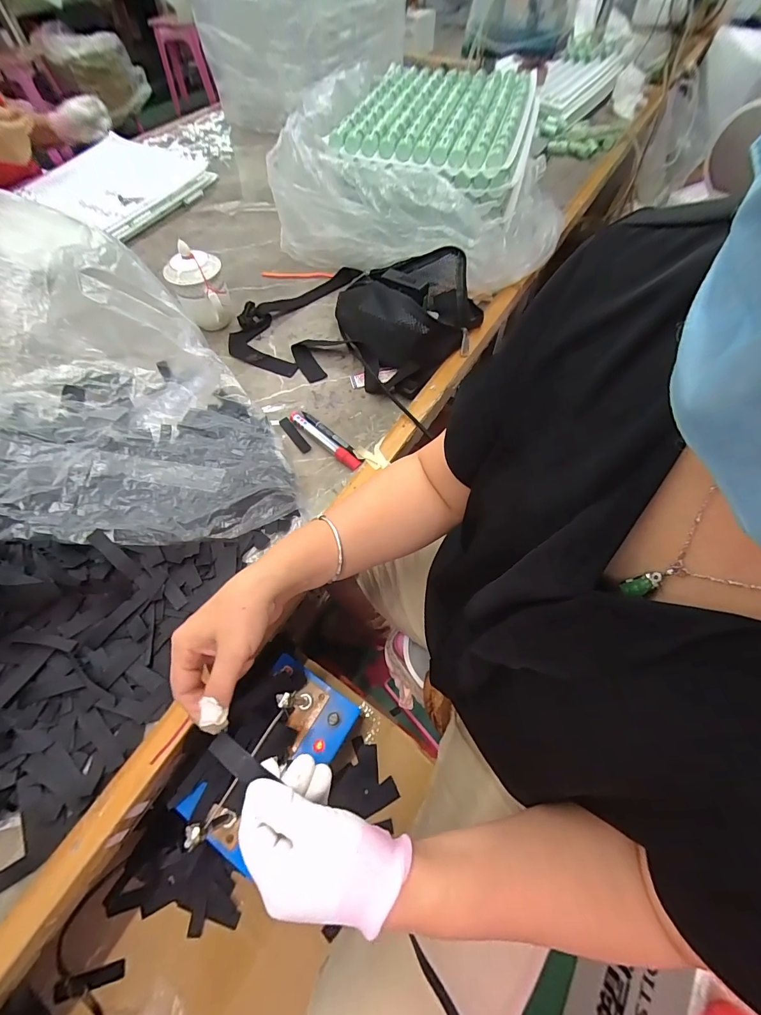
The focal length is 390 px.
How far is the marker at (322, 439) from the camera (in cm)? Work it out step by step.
Opposite edges: (293, 412), (360, 467)
Real size across the view ~ 12.0 cm
Apparent size = sqrt((360 - 293)**2 + (467 - 412)**2) = 87 px
Distance from the camera = focal length * real size / apparent size = 390 * 12.0 / 87 = 53.8 cm
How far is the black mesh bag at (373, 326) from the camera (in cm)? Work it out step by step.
Opposite edges: (228, 349), (428, 431)
Real size across the view ~ 35.6 cm
Apparent size = sqrt((428 - 228)**2 + (431 - 349)**2) = 216 px
Distance from the camera = focal length * real size / apparent size = 390 * 35.6 / 216 = 64.3 cm
